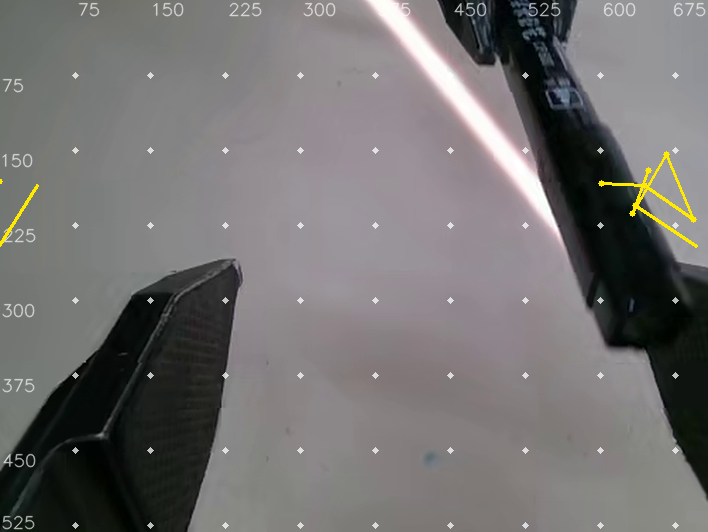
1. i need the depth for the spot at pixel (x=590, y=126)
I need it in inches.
approx. 4.1 in
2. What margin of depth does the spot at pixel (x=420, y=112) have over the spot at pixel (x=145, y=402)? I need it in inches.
approx. 6.8 in
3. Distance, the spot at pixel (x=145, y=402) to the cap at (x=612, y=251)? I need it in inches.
approx. 2.8 in
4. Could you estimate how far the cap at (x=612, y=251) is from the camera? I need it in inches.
approx. 3.4 in
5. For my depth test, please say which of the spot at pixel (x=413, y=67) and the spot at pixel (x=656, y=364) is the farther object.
the spot at pixel (x=413, y=67)
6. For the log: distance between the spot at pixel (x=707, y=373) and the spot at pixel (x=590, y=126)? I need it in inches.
approx. 1.9 in
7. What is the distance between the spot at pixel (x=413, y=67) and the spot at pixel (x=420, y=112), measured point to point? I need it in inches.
approx. 1.1 in
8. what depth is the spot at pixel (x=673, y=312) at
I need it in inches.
approx. 3.0 in
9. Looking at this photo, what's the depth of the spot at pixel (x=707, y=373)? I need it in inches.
approx. 3.0 in
